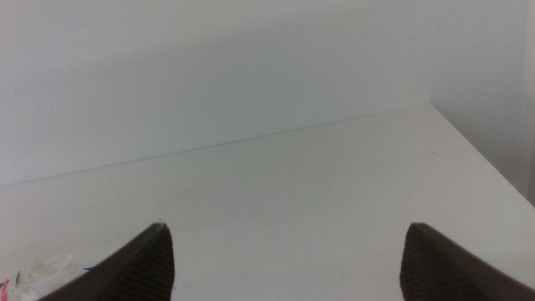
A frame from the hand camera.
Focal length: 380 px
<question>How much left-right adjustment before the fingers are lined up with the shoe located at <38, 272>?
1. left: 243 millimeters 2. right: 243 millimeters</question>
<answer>1. left: 243 millimeters</answer>
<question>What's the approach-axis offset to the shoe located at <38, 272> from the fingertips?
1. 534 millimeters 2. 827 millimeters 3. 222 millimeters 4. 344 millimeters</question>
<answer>3. 222 millimeters</answer>
